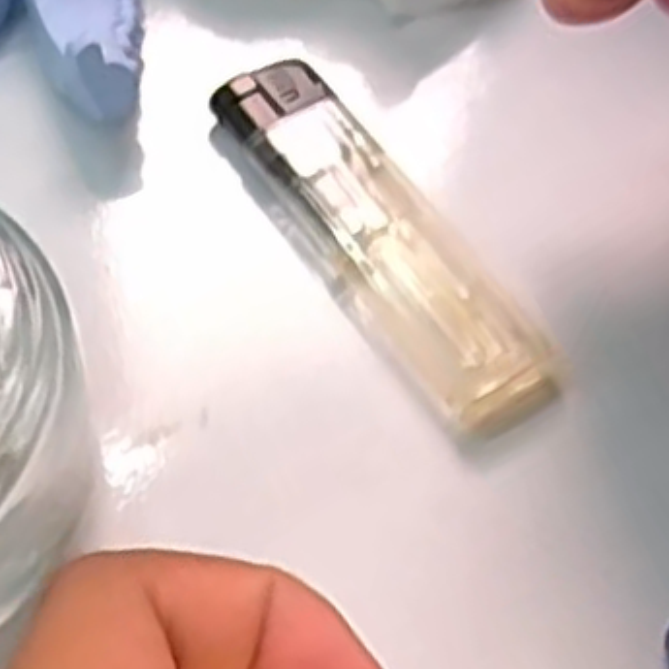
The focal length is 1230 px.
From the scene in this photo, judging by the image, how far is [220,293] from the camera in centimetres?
22.8

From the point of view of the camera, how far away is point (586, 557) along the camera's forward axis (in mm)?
211

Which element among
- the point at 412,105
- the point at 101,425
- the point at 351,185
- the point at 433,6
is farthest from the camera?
the point at 412,105

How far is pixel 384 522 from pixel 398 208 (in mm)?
60

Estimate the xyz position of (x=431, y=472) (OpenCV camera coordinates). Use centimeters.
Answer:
(1.7, 2.4, 21.7)

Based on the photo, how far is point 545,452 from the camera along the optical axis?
0.720 ft

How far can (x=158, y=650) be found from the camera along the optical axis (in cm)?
13.3

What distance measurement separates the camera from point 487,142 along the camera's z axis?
0.278m

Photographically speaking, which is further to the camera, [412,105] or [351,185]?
[412,105]

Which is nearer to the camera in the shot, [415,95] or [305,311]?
[305,311]

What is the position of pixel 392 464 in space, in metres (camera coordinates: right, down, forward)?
(0.010, 0.023, 0.217)

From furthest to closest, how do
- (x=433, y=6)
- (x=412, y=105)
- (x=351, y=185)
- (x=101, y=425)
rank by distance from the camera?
(x=412, y=105)
(x=433, y=6)
(x=351, y=185)
(x=101, y=425)

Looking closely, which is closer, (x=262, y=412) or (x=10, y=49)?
(x=262, y=412)

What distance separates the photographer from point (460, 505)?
215mm

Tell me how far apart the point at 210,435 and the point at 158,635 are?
0.083 meters

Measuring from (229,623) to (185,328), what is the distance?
0.298 feet

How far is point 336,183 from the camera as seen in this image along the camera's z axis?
0.235 metres

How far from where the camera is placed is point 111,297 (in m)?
0.225

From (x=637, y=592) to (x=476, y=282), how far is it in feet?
0.200

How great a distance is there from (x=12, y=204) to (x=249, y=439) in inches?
2.55

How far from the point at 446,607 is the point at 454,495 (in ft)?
0.064

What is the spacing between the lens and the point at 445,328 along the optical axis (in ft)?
0.735

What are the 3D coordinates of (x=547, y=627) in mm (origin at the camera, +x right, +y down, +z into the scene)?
(35, 48, 206)
